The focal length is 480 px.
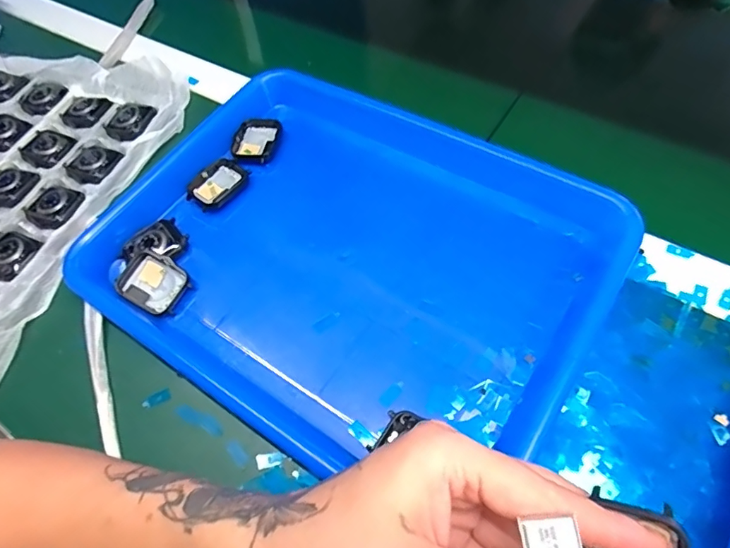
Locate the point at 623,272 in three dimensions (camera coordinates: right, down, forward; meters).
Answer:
(0.157, -0.001, 0.290)

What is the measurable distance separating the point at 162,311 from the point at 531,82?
1.576 m

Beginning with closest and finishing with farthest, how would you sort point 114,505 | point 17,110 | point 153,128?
1. point 114,505
2. point 153,128
3. point 17,110

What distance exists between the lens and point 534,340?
29.8 cm

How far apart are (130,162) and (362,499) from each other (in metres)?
0.352

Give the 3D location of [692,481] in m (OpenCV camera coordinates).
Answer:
(0.173, 0.110, 0.252)

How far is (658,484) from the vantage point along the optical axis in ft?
0.831

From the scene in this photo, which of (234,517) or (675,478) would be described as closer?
(234,517)

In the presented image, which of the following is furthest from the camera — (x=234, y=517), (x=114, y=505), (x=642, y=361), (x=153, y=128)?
(x=153, y=128)

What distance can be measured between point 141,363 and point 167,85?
268 mm

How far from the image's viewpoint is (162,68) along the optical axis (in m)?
0.445

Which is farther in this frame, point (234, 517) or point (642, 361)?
point (642, 361)

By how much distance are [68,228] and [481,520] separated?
1.168 ft

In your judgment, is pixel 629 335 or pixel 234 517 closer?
pixel 234 517

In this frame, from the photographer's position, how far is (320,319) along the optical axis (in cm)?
32.0

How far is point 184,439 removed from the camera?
29.7cm

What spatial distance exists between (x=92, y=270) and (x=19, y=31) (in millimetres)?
387

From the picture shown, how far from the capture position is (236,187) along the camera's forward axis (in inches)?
14.76

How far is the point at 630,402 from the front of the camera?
0.904 feet

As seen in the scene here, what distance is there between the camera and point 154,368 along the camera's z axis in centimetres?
32.1

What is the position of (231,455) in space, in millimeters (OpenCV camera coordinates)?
(-81, 110, 288)

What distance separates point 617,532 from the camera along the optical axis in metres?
0.165

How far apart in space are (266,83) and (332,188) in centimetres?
12.1
